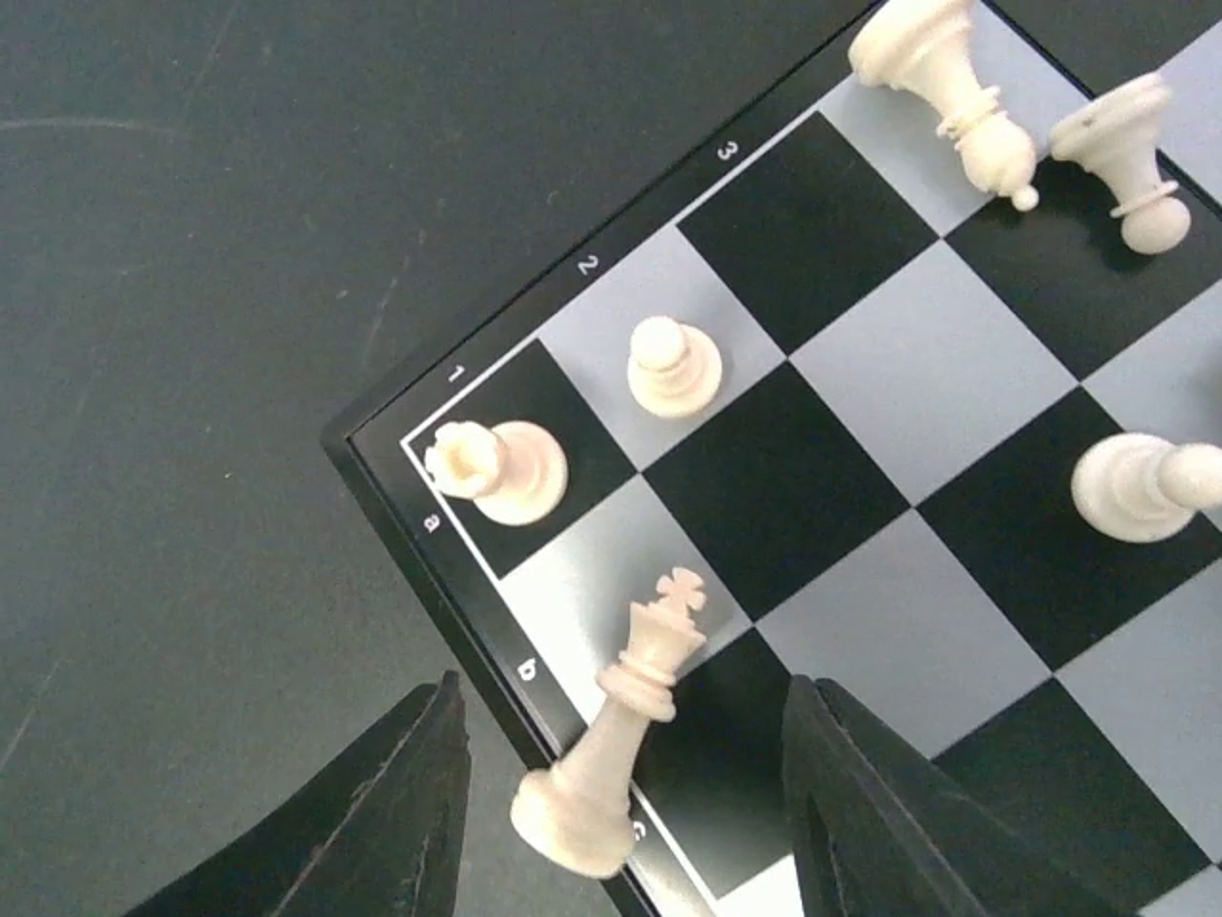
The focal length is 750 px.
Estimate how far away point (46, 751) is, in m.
0.17
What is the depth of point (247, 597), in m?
0.16
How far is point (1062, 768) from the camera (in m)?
0.11
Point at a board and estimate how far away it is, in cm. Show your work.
Location: (930, 344)
Endpoints: (335, 458), (1075, 458)
Size in pixels = 1075 − 335 = 740 px
Actual size ≈ 12.8 cm
Depth = focal length × actual size ÷ size in pixels = 750 × 12.8 ÷ 740 = 13.0 cm
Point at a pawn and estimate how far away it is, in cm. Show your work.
Location: (1138, 486)
Endpoints: (1146, 434), (1146, 541)
Size in pixels = 541 − 434 = 107 px
Actual size ≈ 1.5 cm
Depth = focal length × actual size ÷ size in pixels = 750 × 1.5 ÷ 107 = 10.5 cm
